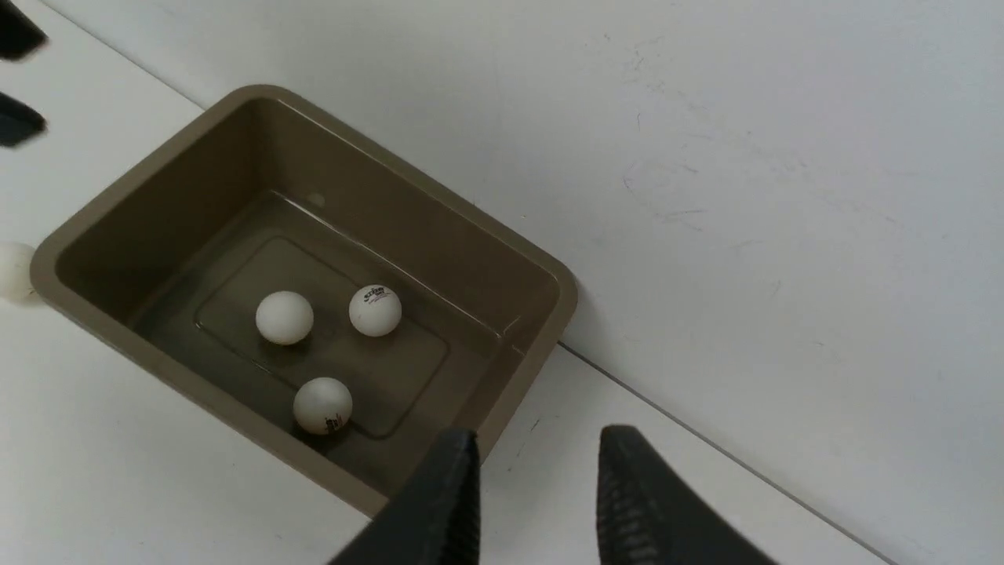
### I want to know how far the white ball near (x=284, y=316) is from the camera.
Roughly 50.5 cm from the viewpoint.

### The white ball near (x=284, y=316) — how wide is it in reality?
My estimate is 3.9 cm.

